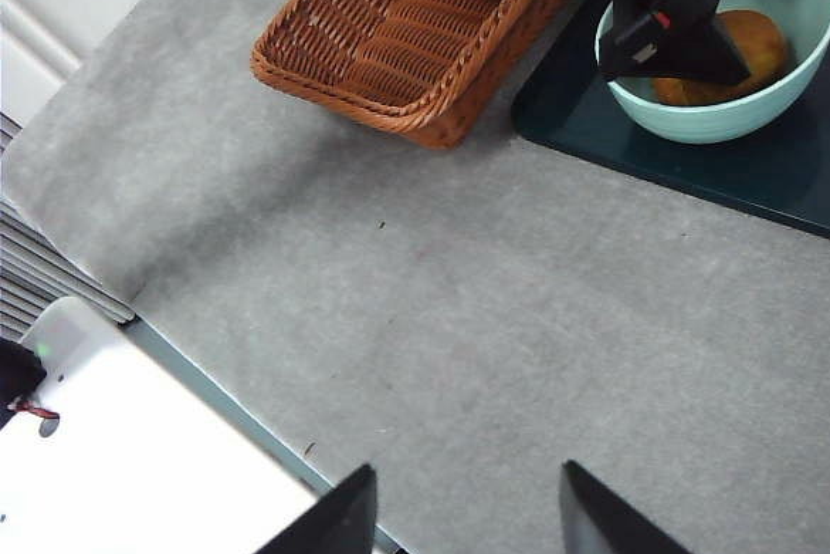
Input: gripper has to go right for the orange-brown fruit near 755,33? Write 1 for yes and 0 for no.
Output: 1
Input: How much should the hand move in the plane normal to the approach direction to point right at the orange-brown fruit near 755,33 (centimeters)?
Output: 15.1 centimetres right, 9.5 centimetres up.
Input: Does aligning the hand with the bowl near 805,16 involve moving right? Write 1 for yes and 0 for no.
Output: 1
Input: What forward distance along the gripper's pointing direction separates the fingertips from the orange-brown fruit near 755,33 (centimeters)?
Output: 26.4 centimetres.
